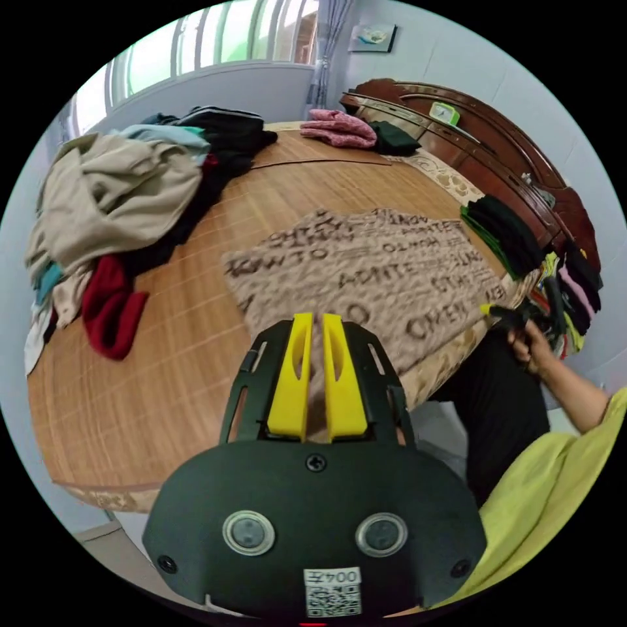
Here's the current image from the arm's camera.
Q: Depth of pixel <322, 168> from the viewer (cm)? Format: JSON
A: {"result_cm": 67.2}
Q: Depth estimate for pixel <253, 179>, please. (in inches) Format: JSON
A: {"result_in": 22.8}
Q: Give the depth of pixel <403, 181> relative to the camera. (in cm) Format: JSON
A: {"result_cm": 75.0}
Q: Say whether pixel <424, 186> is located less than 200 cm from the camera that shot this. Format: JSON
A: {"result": true}
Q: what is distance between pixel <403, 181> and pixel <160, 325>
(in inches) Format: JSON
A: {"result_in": 46.6}
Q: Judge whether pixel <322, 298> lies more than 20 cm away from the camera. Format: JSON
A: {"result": true}
